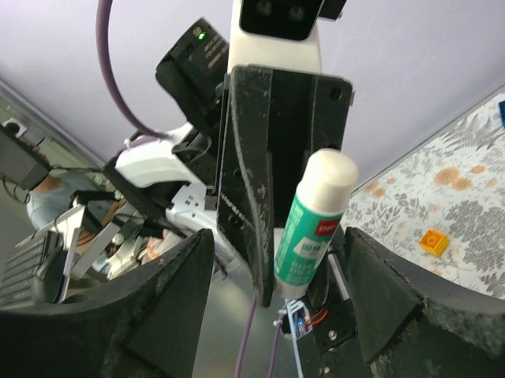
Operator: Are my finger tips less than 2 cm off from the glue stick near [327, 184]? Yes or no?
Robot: no
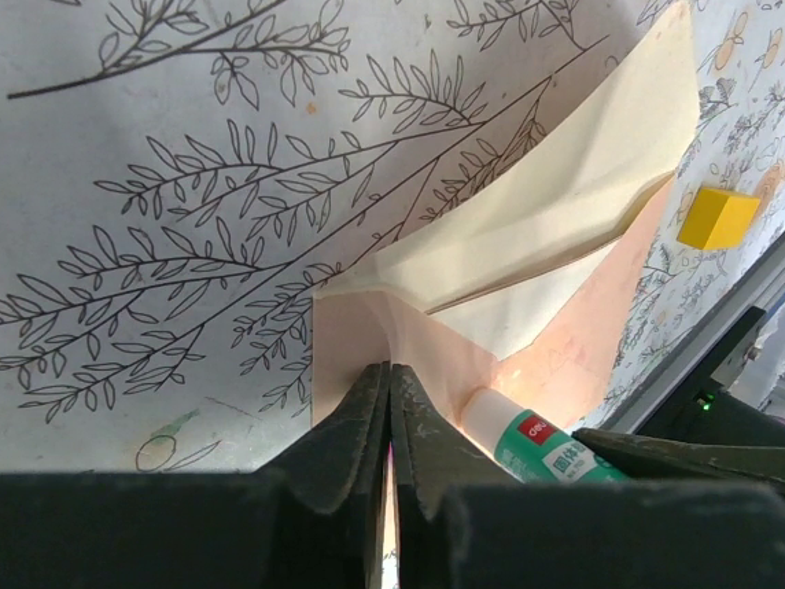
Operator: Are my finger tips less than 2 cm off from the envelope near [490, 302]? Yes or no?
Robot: no
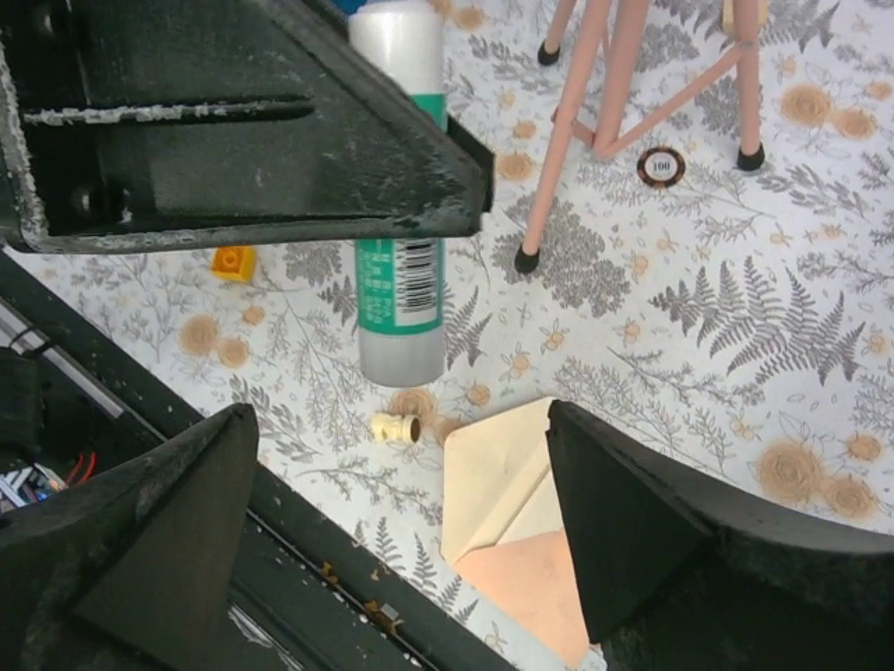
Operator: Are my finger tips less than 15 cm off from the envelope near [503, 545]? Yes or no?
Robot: no
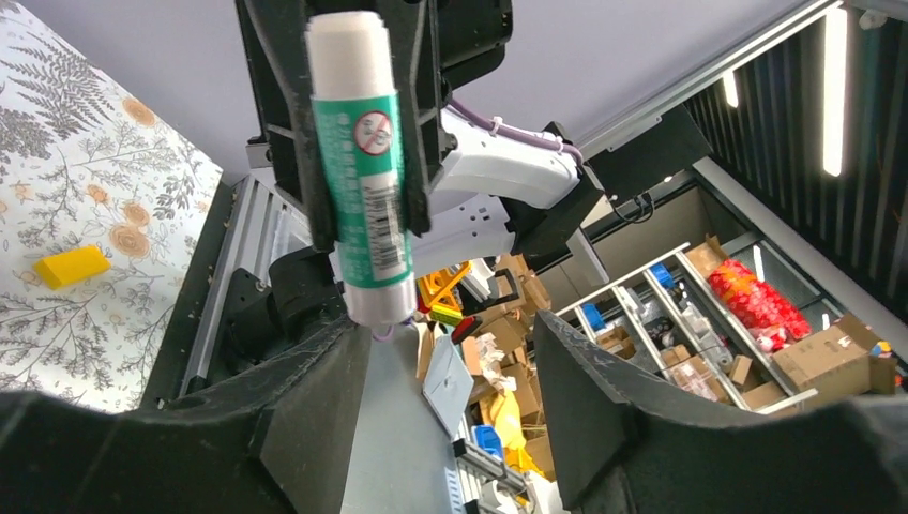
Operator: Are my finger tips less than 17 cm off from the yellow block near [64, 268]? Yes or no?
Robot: no
